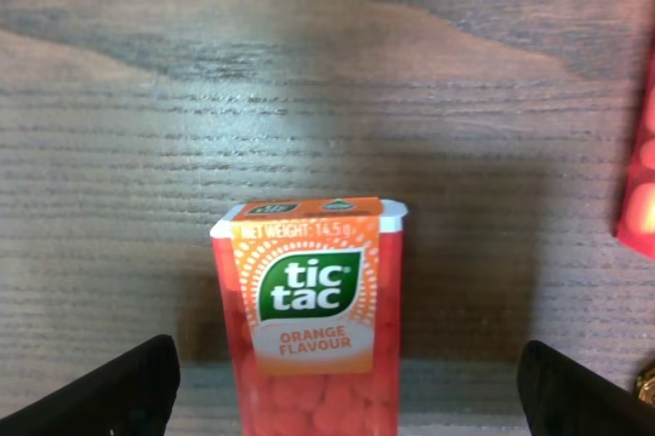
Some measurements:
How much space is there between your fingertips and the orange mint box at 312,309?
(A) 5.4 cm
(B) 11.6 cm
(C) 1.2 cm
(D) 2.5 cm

D

